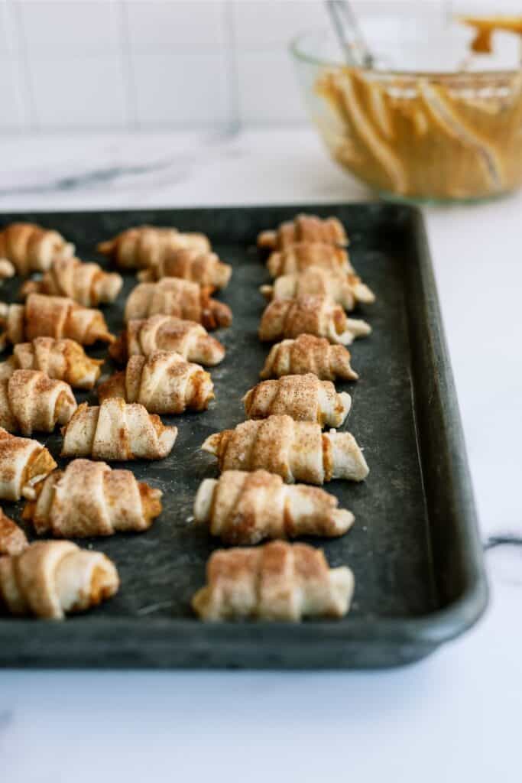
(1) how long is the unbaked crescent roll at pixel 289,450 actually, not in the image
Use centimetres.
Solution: 8.3 centimetres
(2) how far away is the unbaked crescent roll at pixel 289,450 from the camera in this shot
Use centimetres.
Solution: 76.0 centimetres
